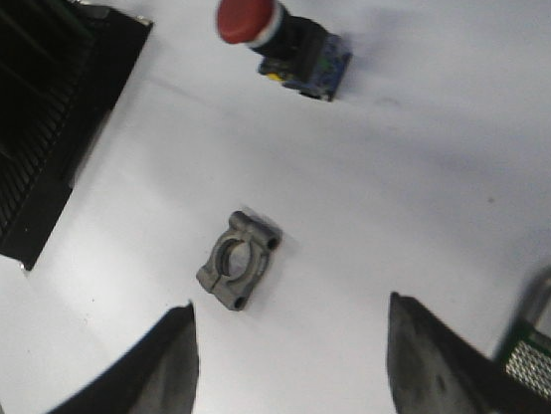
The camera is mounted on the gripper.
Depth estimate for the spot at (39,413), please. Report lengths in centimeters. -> approximately 40.0 centimeters
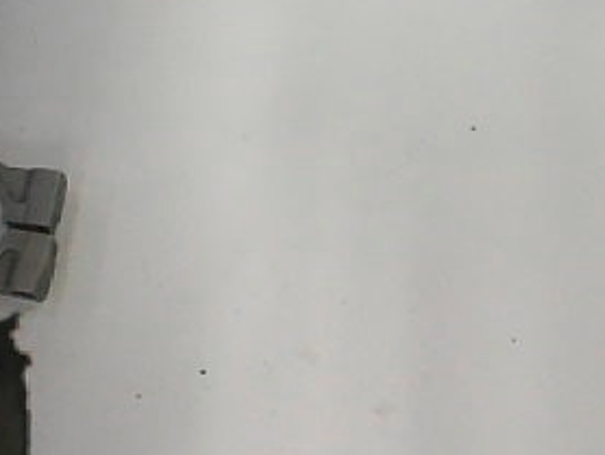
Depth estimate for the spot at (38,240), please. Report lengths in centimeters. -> approximately 32.2 centimeters
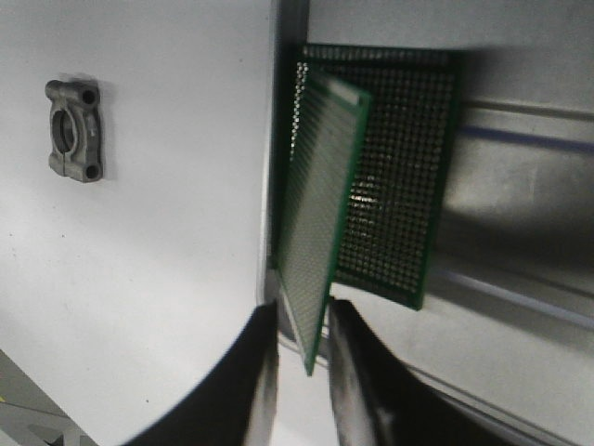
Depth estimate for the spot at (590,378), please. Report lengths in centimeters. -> approximately 12.2 centimeters
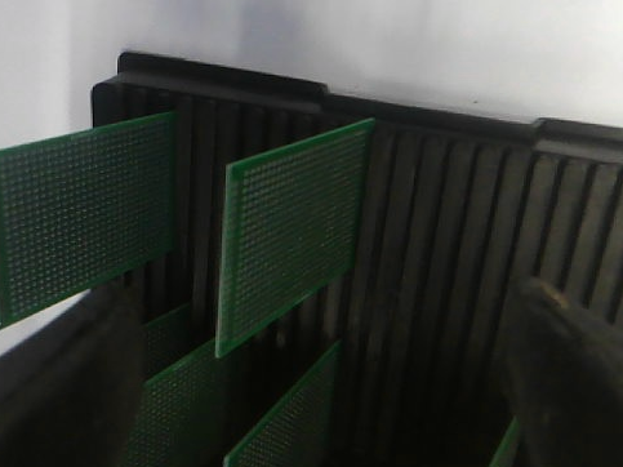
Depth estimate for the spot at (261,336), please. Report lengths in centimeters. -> approximately 26.6 centimeters
